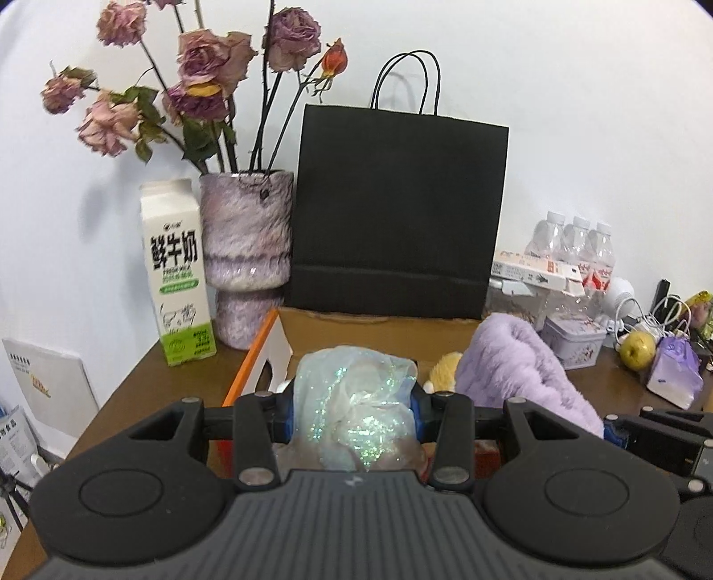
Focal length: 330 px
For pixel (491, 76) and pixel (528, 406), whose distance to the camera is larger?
pixel (491, 76)

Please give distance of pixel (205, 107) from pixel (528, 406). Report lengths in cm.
34.6

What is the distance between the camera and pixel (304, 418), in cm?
11.1

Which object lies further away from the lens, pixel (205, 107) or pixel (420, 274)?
pixel (420, 274)

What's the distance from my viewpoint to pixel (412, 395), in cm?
11.8

